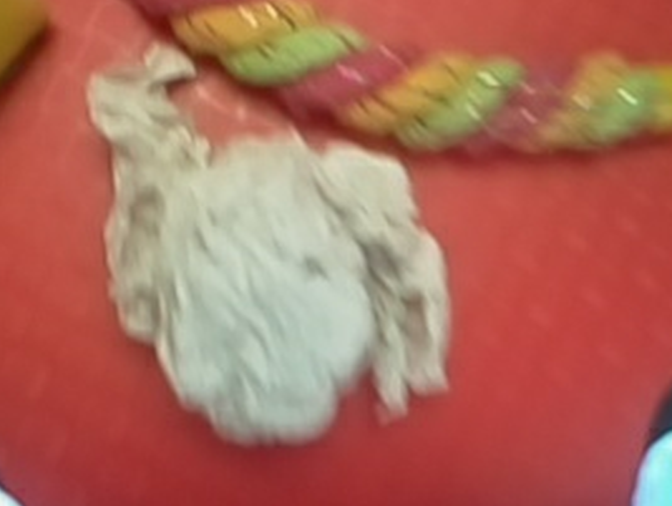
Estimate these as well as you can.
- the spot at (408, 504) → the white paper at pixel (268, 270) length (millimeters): 63
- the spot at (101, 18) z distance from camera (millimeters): 156
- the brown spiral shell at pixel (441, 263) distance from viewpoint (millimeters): not in view
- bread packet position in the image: no bread packet in this image
